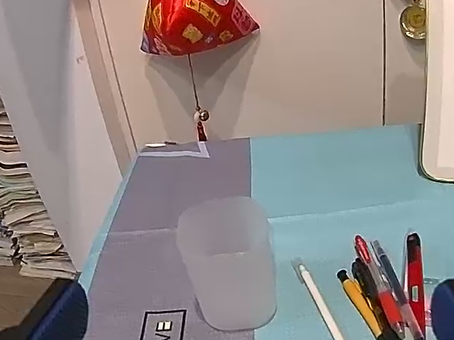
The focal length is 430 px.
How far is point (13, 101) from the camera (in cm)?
76.3
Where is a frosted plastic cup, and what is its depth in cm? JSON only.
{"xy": [229, 256], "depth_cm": 29.3}
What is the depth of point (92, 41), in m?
0.732
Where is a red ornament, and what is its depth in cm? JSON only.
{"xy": [194, 12], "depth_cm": 59.7}
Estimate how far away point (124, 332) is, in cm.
34.8
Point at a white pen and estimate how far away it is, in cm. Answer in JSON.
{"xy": [298, 265], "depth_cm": 40.4}
